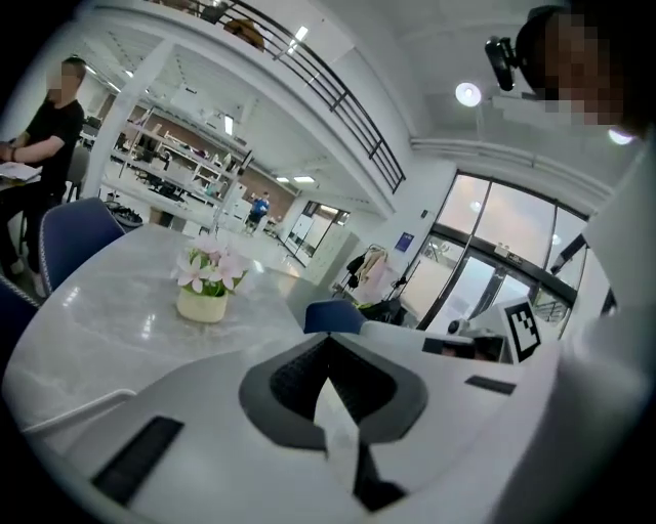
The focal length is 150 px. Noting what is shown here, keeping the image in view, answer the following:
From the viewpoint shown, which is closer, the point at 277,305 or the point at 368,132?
the point at 277,305

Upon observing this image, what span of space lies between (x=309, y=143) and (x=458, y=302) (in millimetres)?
4457

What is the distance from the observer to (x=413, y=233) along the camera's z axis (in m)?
3.185

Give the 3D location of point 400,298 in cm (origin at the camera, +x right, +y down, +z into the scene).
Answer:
(164.3, 89.6, 322.1)

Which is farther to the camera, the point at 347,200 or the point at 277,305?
the point at 347,200

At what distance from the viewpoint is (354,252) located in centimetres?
412.7

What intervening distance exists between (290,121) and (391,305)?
11.880 ft

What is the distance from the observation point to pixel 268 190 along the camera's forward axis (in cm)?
543.7

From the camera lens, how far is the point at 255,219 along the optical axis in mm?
5293

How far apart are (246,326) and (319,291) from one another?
352.5cm

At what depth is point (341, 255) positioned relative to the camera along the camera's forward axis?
4014 mm

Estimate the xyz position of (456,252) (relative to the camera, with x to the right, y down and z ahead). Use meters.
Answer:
(2.742, -0.135, 2.707)

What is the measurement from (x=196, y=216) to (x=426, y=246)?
4.468 meters

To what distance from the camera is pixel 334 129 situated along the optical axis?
6.470 ft

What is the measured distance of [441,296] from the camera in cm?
269.6

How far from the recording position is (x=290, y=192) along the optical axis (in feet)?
18.918

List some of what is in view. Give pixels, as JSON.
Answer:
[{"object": "black-railed gallery", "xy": [349, 107]}, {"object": "round ceiling lamp", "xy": [468, 94]}]

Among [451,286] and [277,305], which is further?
[451,286]
